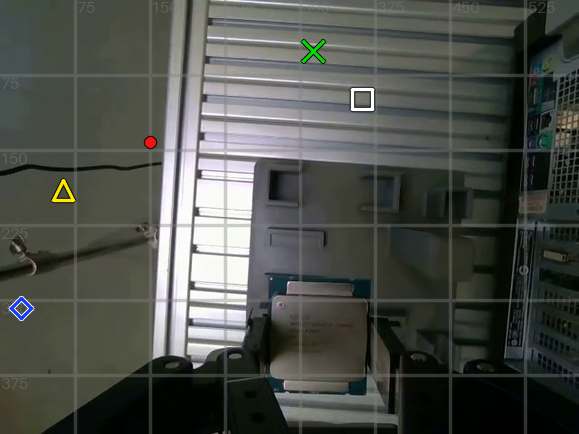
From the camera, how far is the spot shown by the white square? 37.0cm
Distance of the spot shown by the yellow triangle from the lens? 121.3cm
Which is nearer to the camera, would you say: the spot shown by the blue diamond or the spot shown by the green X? the spot shown by the green X
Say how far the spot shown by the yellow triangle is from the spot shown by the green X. 116.5cm
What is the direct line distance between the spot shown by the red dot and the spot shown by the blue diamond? 73.7cm
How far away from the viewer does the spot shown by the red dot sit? 120.4cm
